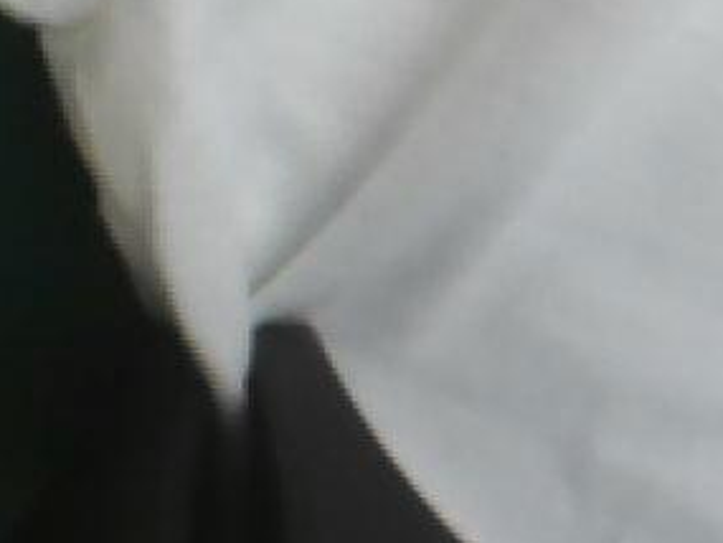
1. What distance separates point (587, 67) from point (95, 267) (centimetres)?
Somewhere around 4.8 centimetres.
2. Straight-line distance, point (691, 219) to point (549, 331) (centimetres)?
The distance is about 1.7 centimetres.
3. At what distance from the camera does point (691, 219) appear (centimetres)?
I'd estimate 12.2 centimetres.
